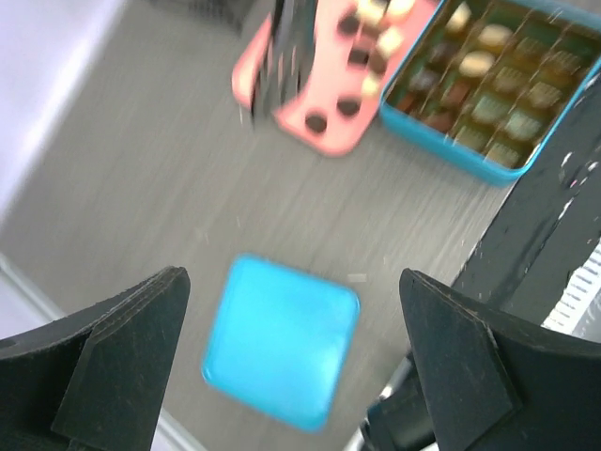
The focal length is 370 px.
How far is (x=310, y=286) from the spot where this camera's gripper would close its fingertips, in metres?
0.346

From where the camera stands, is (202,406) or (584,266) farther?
(202,406)

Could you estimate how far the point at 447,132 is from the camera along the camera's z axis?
0.448m

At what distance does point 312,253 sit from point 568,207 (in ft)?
1.004

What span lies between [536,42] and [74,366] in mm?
540

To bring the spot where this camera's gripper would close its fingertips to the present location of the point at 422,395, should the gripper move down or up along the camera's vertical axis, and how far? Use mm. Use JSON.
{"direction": "down", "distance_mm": 129}

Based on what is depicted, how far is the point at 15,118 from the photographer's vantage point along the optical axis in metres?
0.629

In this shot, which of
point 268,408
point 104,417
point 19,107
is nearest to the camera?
point 104,417

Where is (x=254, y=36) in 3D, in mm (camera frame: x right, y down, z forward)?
(-70, -290, 556)

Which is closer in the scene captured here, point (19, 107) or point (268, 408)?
point (268, 408)

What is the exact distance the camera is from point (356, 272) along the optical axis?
47.6 centimetres

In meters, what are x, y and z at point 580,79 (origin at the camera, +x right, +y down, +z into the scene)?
(0.294, -0.156, 0.384)

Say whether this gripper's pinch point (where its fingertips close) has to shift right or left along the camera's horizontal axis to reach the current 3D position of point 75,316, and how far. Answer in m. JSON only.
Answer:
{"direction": "left", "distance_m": 0.053}

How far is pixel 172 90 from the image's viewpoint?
1.932ft

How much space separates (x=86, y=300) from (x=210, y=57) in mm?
435

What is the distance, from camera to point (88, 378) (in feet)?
0.260

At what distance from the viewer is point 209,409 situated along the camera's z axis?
0.512 m

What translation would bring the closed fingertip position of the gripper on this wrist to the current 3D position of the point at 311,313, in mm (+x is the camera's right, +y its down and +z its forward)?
(16, 95, 336)

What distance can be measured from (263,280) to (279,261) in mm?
34

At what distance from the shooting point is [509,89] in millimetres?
436

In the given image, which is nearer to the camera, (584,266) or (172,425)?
(584,266)

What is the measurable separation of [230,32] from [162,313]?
0.561 m

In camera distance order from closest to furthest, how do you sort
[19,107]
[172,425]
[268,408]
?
[268,408]
[172,425]
[19,107]

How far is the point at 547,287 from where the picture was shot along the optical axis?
41.1cm

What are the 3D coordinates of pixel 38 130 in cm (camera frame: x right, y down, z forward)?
(-47.8, -17.7, 66.1)

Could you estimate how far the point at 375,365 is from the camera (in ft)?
1.499

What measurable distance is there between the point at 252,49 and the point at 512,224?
429 mm
